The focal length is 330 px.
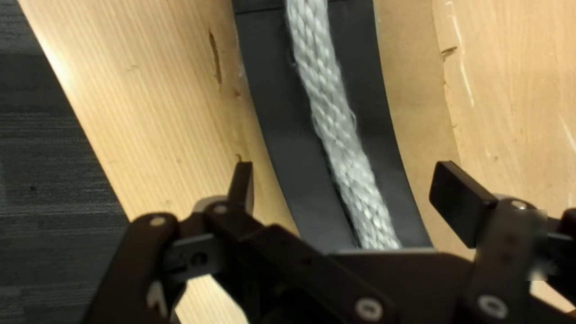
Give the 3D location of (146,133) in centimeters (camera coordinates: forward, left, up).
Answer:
(22.9, 9.9, 2.0)

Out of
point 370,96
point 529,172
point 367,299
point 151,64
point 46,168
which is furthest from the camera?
point 46,168

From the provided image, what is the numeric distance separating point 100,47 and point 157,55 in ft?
0.118

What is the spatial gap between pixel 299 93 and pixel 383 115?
0.162ft

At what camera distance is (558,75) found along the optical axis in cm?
25.6

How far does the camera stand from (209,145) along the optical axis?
235mm

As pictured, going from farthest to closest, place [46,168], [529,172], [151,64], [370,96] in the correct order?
[46,168] > [529,172] > [151,64] > [370,96]

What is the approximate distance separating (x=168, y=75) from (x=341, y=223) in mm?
152

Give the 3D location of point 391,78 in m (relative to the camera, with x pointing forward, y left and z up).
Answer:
(0.240, -0.074, 0.061)

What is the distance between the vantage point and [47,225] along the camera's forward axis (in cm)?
126.8

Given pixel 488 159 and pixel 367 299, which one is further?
pixel 488 159

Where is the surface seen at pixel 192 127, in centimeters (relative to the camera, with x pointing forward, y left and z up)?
(23.2, 6.8, 2.5)

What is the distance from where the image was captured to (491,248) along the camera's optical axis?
0.089m

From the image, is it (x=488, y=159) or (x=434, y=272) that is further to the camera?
(x=488, y=159)

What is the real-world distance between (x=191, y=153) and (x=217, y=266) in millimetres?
134

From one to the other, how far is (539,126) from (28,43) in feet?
4.822

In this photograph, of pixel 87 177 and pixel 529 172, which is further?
pixel 87 177

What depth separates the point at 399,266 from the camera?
0.296 ft

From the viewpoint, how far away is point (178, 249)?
10.4 centimetres

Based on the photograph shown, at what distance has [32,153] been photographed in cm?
121.3

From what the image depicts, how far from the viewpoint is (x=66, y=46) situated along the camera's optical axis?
0.711ft

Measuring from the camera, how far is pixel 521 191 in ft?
0.895

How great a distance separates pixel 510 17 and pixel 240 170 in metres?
0.237
